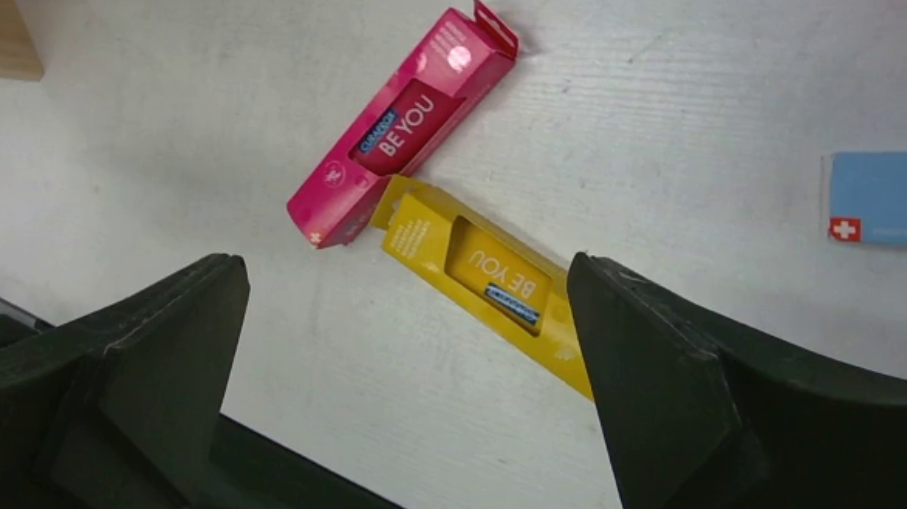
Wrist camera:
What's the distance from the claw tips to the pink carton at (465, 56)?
Estimated at 19.6 centimeters.
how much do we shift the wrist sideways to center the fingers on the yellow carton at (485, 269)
Roughly 4.4 centimeters to the right.
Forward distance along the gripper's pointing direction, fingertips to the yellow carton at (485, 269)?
9.3 centimeters forward.
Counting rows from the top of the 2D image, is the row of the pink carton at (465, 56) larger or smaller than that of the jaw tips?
The row number is smaller for the pink carton at (465, 56).
